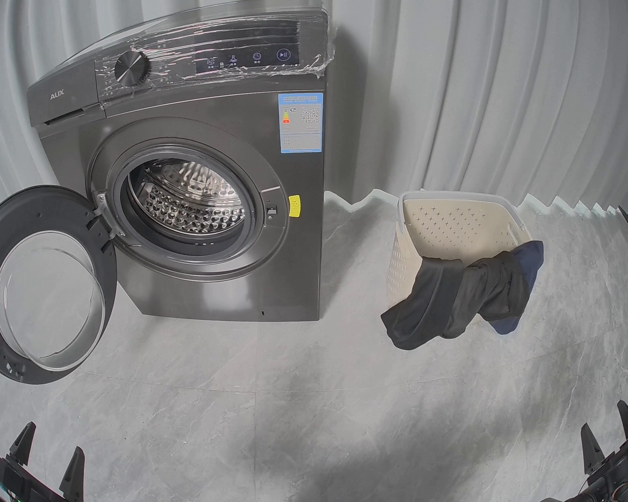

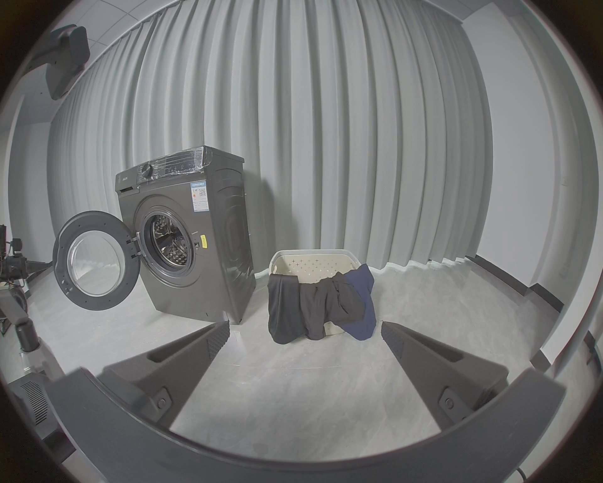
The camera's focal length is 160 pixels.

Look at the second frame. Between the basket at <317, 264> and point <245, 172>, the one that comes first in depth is the basket at <317, 264>.
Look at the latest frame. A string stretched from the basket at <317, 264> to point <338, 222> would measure 39.8 centimeters.
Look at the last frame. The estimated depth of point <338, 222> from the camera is 110.3 centimeters.
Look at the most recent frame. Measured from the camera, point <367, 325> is 62.6 centimeters away.
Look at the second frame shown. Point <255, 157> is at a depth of 99.8 centimeters.
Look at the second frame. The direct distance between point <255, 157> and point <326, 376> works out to 125.3 centimeters.
